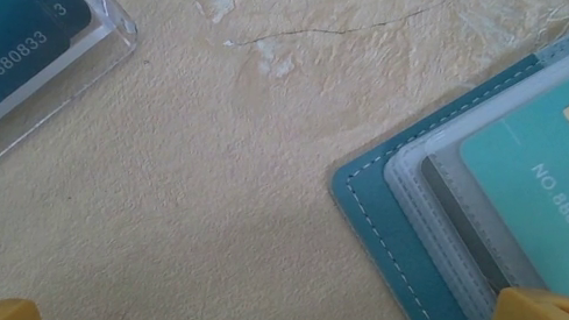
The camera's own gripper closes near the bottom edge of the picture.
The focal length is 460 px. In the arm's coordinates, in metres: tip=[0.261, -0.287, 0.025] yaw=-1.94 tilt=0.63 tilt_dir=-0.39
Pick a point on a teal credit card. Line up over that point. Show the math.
Teal credit card: pixel (550, 163)
Going straight down, the gripper lands at: (261, 305)
Offset right in the image ≈ 0.061 m
Offset up in the image ≈ 0.032 m
Image right, in the arm's axes = (cos(yaw), sin(yaw)) = (cos(-1.94), sin(-1.94)) = (-0.361, -0.933)
Image up, in the arm's axes = (-sin(yaw), cos(yaw)) = (0.933, -0.361)
Move = offset right × image right + offset up × image up = 0.061 × (-0.361, -0.933) + 0.032 × (0.933, -0.361) = (0.008, -0.068) m
Target = tip + move = (0.261, -0.287) + (0.008, -0.068) = (0.269, -0.355) m
Length of the move = √(0.008² + (-0.068)²) = 0.068 m
Lined up before moving (within 0.02 m)? 0.068 ≥ 0.02, so no
